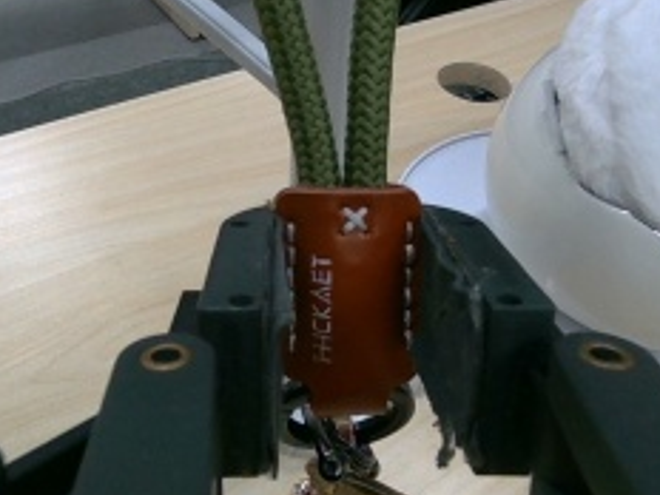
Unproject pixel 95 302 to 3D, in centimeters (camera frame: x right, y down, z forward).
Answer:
(-10.3, 2.4, 26.6)

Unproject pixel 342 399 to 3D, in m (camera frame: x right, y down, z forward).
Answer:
(0.002, 0.024, 0.101)

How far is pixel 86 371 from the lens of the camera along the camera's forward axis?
0.801 feet

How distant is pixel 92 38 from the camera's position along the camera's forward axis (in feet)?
5.123

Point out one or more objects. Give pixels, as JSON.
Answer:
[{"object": "thin side peg", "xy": [180, 7]}]

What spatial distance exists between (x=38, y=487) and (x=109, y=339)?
7.82 inches

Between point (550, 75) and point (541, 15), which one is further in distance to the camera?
point (541, 15)

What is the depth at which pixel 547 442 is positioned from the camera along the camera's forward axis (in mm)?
77

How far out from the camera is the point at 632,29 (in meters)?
0.186

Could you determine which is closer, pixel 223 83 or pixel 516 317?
pixel 516 317

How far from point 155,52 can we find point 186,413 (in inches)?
64.06

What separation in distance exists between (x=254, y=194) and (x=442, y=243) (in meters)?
0.239

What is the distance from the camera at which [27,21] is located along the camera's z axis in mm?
1588

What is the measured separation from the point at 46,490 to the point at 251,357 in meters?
0.026

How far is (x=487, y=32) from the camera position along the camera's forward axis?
0.462m

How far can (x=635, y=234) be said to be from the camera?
0.640 feet

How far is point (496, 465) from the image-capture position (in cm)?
8.2

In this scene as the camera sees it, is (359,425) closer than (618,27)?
Yes
